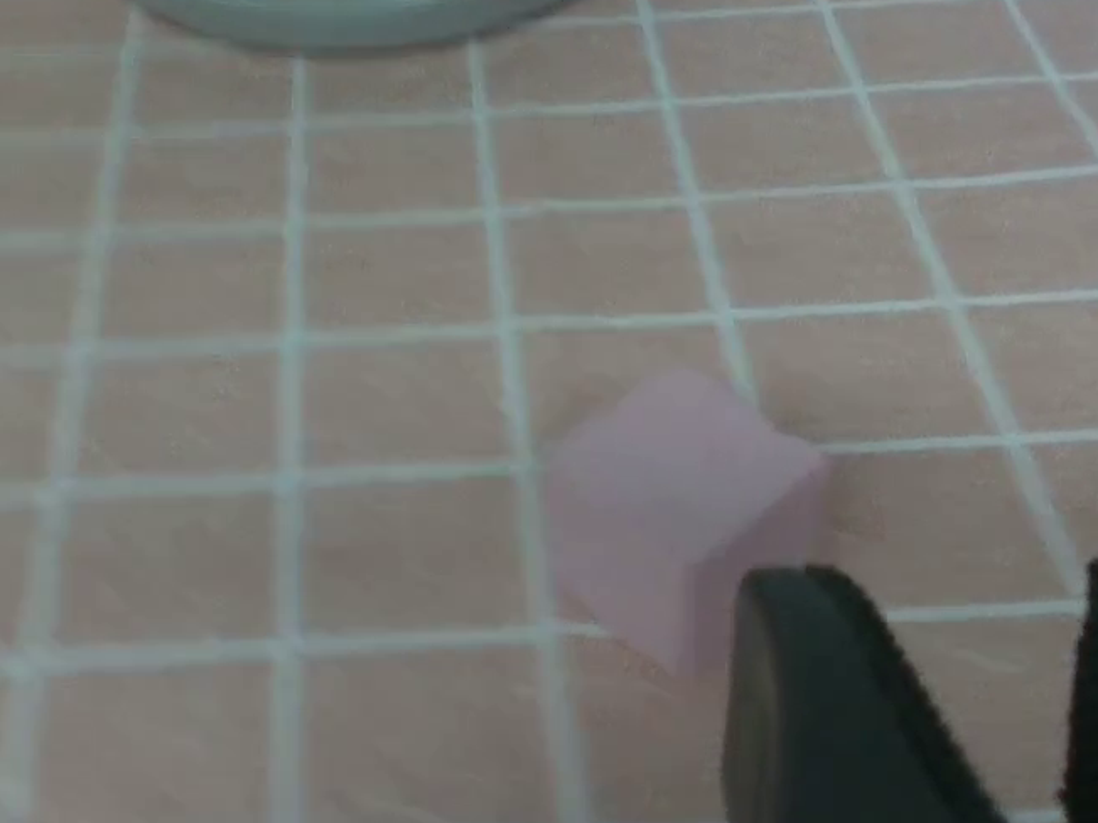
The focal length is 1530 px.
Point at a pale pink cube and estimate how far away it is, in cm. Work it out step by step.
Pixel: (683, 489)
Edge pixels: (592, 613), (756, 410)
Apparent size = sqrt((756 - 592)**2 + (613 - 410)**2) = 261 px
True size ~ 4.8 cm
Depth = focal length * true size / apparent size = 1530 * 4.8 / 261 = 28.1 cm
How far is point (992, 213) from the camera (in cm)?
35.1
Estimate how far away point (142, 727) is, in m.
0.28
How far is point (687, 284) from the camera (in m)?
0.35
